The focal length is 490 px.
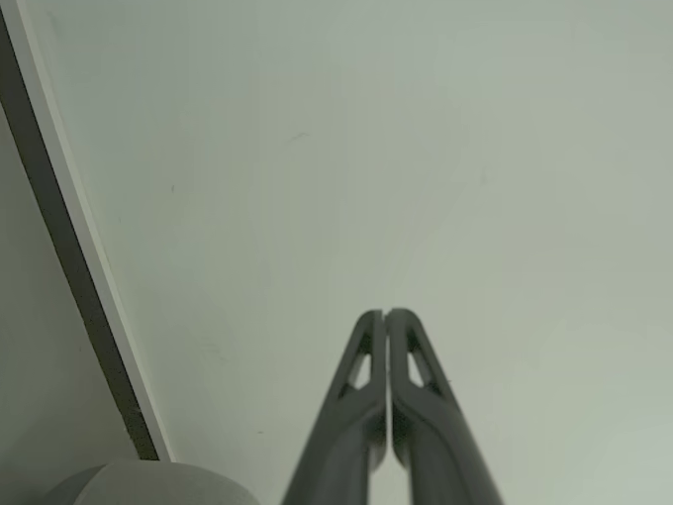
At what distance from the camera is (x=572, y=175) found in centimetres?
61.1

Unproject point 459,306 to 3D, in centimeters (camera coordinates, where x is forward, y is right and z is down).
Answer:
(72.5, 18.9, 8.3)

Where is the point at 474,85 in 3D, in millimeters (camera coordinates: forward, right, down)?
(575, 165, -199)

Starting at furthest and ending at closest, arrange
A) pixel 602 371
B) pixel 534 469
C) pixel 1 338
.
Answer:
pixel 534 469 > pixel 602 371 > pixel 1 338

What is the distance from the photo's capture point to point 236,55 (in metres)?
0.591

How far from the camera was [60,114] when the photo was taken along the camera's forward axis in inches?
25.70

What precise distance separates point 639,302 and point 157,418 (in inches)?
34.01

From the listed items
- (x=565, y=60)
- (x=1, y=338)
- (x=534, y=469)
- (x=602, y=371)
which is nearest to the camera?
(x=565, y=60)

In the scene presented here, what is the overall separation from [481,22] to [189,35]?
0.335 m

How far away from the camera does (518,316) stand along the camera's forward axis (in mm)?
720

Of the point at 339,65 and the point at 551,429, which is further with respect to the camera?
the point at 551,429

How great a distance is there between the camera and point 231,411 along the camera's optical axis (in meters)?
0.888

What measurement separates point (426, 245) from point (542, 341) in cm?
25.8

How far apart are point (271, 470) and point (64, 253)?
55.7cm

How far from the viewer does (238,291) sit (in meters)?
0.755

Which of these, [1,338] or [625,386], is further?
[625,386]

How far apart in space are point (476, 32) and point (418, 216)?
0.234 metres

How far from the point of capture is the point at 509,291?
701 mm

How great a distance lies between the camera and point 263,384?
846 mm

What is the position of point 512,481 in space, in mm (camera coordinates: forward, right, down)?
(904, 349, 457)

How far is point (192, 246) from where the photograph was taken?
726 mm

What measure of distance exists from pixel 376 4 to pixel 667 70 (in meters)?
0.347
